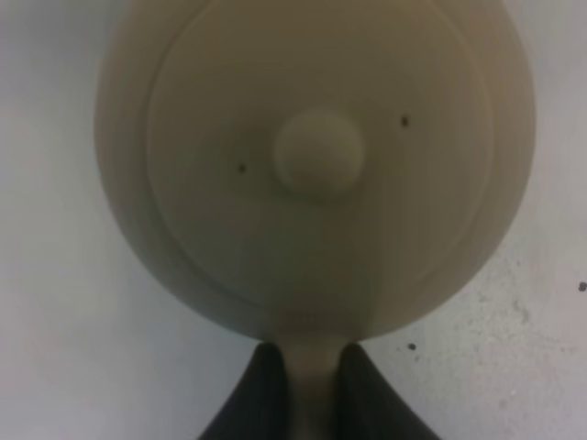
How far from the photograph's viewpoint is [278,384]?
102 millimetres

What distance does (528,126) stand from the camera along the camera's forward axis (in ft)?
0.552

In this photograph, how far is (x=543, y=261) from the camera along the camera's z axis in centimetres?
17.9

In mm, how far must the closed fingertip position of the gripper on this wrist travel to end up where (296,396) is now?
17

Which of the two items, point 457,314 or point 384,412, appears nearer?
point 384,412

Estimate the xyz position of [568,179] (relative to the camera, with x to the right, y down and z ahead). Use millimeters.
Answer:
(83, -14, 172)

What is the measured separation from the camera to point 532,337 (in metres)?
0.186

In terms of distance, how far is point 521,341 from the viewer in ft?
0.613

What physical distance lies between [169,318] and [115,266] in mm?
27

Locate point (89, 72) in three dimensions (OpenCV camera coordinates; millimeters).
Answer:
(-67, -49, 181)

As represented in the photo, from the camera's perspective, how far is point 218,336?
0.200m

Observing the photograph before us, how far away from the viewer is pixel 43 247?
199 millimetres

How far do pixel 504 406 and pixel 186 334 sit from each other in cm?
11.4

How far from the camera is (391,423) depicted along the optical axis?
8.7cm

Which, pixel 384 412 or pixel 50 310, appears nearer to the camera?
pixel 384 412

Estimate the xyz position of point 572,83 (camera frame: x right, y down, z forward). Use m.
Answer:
(0.081, -0.041, 0.166)

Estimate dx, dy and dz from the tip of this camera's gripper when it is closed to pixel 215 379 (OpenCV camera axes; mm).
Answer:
(-33, 27, 80)

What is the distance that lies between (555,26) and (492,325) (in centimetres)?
9.5

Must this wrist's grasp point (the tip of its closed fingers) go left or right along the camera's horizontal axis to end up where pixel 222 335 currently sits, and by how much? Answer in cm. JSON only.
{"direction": "left", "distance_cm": 3.1}

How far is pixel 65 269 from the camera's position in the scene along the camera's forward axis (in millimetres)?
200

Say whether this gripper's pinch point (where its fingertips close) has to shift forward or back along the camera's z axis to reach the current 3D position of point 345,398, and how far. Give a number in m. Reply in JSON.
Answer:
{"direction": "back", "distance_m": 0.024}

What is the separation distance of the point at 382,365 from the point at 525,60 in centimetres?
10.9

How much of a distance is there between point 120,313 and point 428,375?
0.365 feet
